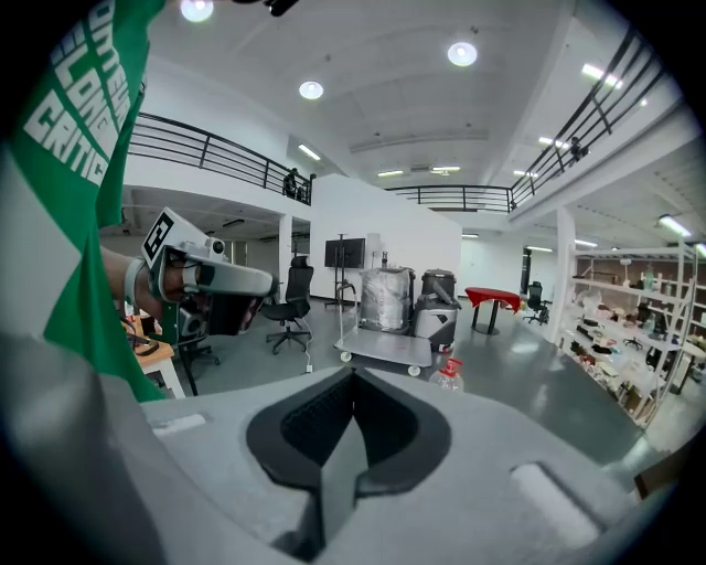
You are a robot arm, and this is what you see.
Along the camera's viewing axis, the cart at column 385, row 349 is 1837 mm out.
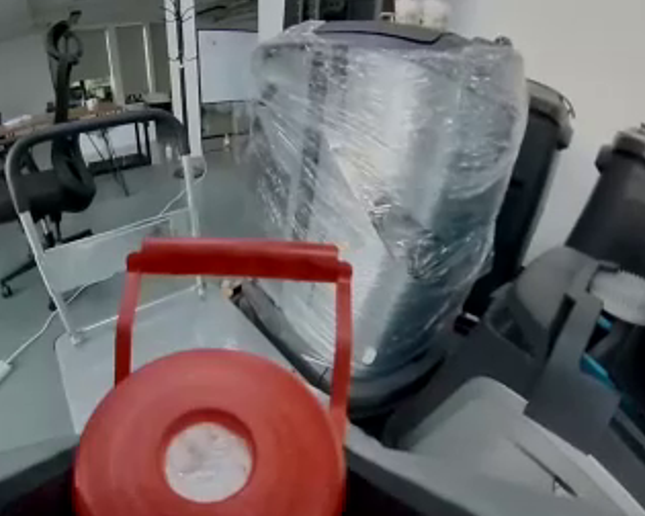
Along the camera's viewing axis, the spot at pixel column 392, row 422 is 880 mm out.
